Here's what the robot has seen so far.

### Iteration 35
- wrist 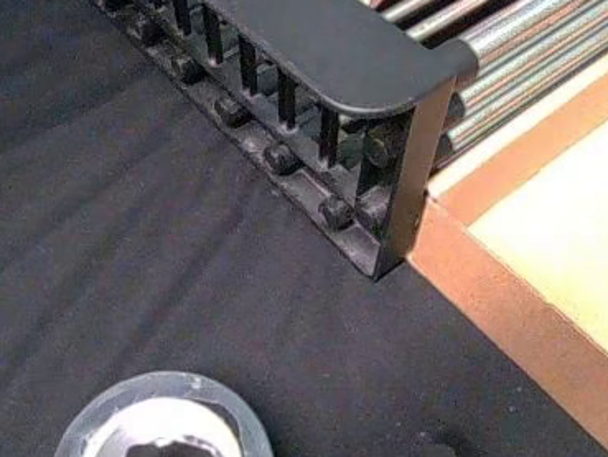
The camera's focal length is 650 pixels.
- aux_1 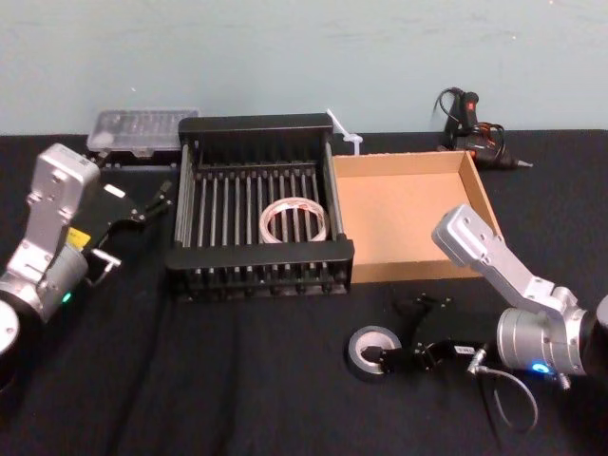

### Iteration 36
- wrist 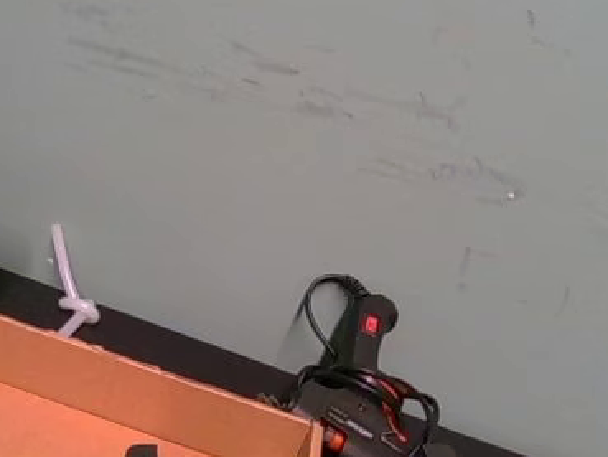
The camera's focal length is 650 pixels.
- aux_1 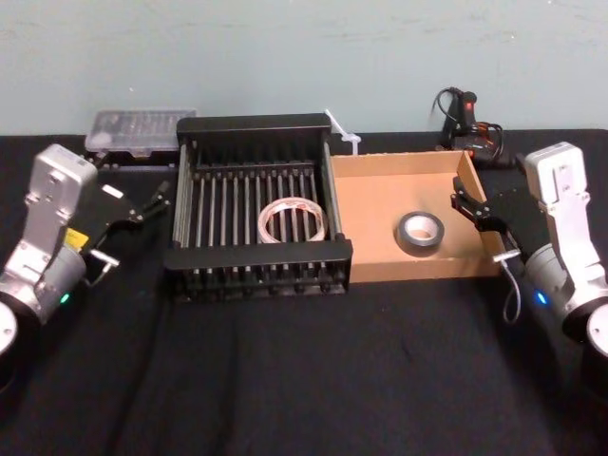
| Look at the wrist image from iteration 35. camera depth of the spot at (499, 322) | 8 inches |
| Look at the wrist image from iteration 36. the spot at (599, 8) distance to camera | 13 inches |
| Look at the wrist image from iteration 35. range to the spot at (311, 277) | 9 inches |
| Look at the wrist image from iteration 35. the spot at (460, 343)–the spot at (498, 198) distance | 2 inches |
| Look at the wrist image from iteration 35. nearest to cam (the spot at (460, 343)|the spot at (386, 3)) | the spot at (460, 343) |
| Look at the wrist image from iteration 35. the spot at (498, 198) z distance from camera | 9 inches |
